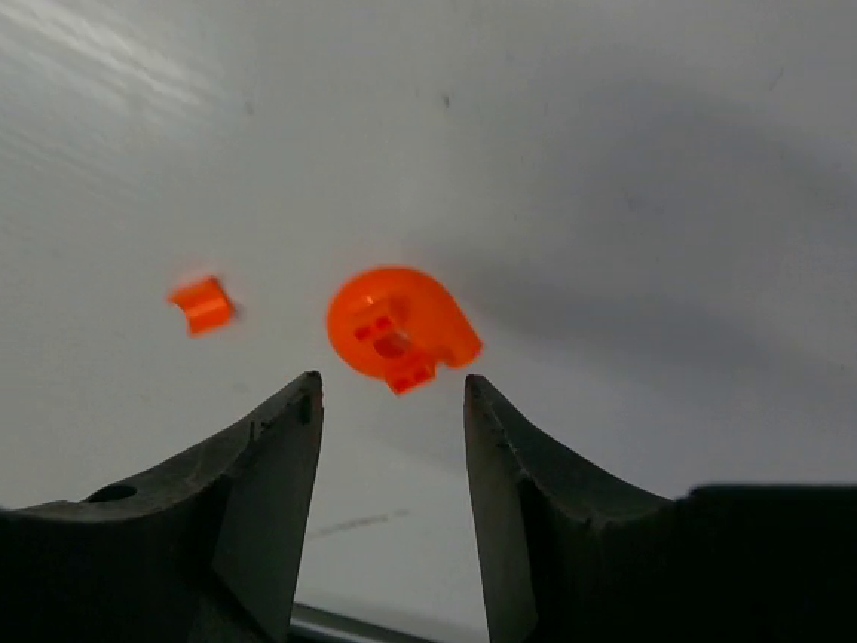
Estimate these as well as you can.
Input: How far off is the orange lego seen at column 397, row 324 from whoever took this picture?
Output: 7.7 in
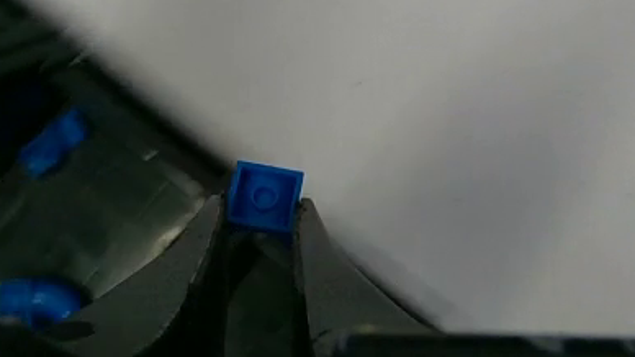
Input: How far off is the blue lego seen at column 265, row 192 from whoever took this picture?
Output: 5.6 in
